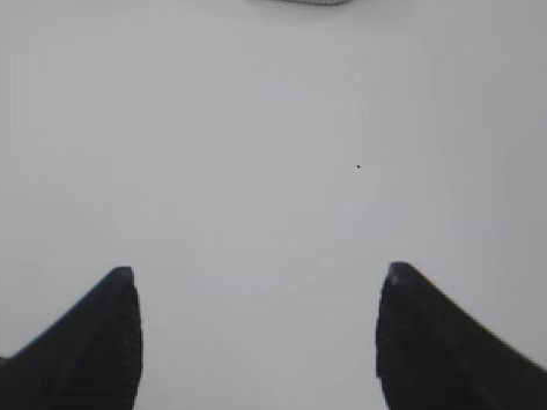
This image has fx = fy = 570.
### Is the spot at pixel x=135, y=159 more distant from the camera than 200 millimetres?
yes

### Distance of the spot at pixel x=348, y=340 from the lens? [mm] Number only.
335

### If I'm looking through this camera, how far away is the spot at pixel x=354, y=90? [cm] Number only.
44.9

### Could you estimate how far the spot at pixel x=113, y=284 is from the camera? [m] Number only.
0.108

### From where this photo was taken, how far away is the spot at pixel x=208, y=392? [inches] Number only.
12.5

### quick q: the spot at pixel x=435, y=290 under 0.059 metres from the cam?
no

